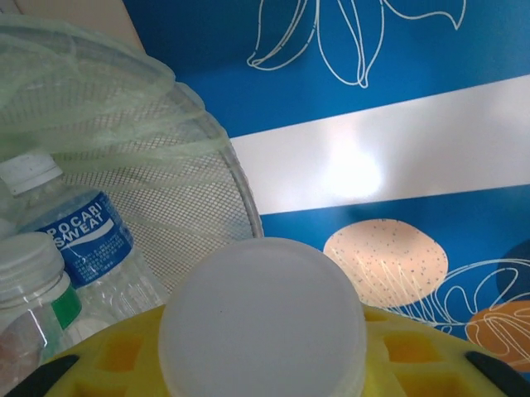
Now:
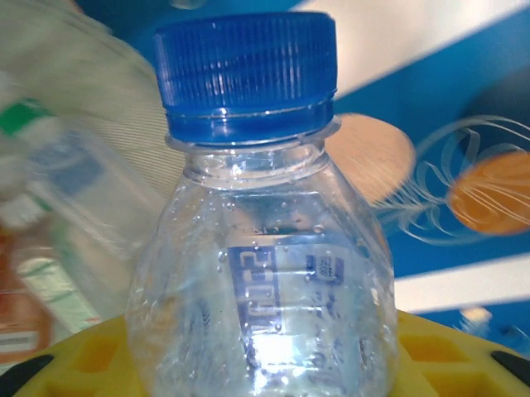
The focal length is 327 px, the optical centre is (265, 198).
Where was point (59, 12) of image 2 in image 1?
[165, 86]
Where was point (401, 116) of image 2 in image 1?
[449, 237]
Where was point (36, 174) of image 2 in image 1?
[61, 267]
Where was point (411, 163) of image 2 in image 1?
[442, 282]
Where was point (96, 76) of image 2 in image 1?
[169, 153]
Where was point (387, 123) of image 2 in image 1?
[433, 240]
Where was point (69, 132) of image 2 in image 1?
[111, 206]
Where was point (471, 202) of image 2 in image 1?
[489, 334]
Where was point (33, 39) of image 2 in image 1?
[120, 109]
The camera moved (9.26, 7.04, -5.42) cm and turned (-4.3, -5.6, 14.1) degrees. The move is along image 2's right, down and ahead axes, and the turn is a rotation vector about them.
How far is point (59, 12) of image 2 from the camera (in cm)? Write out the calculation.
Same point in image 1: (165, 86)
Lens distortion: small
Without the rotation = (165, 86) rotated by (4.3, 5.6, -14.1) degrees = (170, 86)
Parallax in x = 170 - 59 = 111 px
Pixels from centre = 170 - 265 = -95 px
Depth = (focal length * move right - pixels from centre * move ahead) / parallax = (327 * 9.26 - (-95) * (-5.42)) / 111 = (3028.02 - 514.9) / 111 = 2513.12 / 111 = 22.6 cm
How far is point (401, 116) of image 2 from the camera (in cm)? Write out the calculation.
Same point in image 1: (449, 237)
Lens distortion: small
Without the rotation = (449, 237) rotated by (4.3, 5.6, -14.1) degrees = (494, 161)
Parallax in x = 494 - 401 = 93 px
Pixels from centre = 494 - 265 = 229 px
Depth = (focal length * move right - pixels from centre * move ahead) / parallax = (327 * 9.26 - 229 * (-5.42)) / 93 = (3028.02 - (-1241.18)) / 93 = 4269.2 / 93 = 45.9 cm
